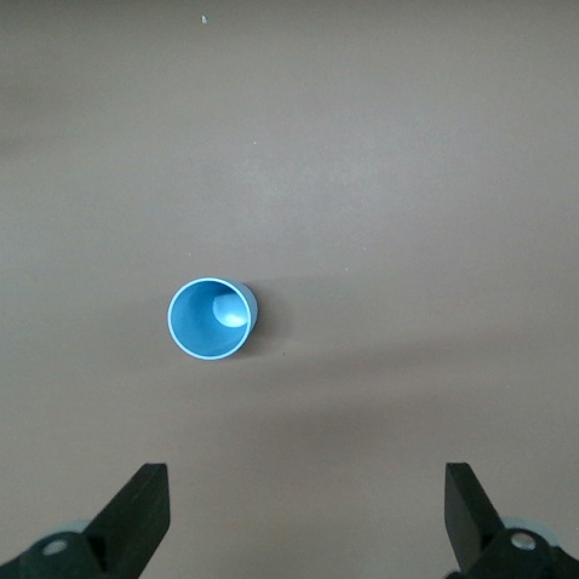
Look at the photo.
| the blue cup at [211, 314] offset from gripper (L/R) (cm; positive means right) | -13 |
| gripper-frame up/down to the blue cup at [211, 314] (cm; count up as positive) | 1 |
